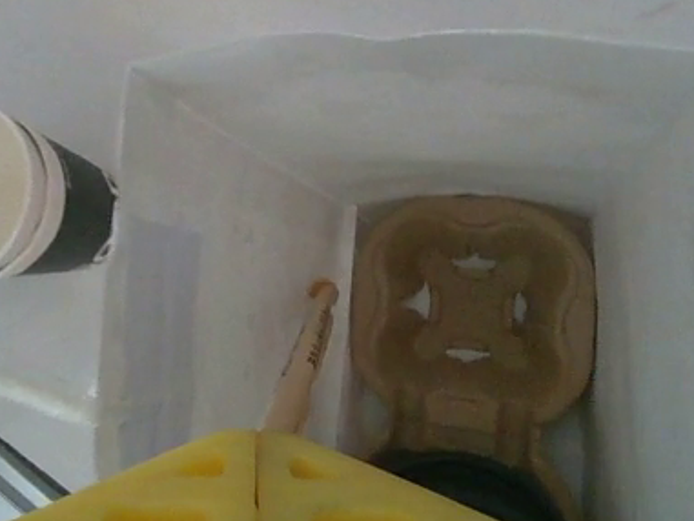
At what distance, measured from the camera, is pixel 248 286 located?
229 mm

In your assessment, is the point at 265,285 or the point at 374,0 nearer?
the point at 265,285

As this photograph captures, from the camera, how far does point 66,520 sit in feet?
0.22

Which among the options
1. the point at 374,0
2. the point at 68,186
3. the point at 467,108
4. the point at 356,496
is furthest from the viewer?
the point at 374,0

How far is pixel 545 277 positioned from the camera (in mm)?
354

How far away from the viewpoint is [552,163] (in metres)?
0.23

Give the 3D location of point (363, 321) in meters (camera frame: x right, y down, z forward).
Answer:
(0.007, 0.029, 0.349)

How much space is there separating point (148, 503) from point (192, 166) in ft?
0.39

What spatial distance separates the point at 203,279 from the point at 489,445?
0.20m

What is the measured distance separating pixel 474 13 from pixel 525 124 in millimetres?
239

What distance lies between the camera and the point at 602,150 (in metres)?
0.21

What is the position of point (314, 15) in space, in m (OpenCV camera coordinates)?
(-0.019, -0.144, 0.414)

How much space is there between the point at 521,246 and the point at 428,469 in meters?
0.13

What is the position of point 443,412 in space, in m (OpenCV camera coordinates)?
(0.044, 0.070, 0.348)

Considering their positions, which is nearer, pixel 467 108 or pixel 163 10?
pixel 467 108

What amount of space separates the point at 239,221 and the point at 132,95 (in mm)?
76

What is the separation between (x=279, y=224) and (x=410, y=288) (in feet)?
0.46

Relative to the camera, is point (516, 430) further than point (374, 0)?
No

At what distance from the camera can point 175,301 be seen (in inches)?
6.99

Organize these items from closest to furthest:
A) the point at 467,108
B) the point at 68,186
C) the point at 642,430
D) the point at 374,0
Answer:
1. the point at 467,108
2. the point at 642,430
3. the point at 68,186
4. the point at 374,0

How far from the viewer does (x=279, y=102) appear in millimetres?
174

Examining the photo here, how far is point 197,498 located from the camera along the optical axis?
0.240ft

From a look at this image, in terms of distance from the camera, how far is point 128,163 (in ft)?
0.48
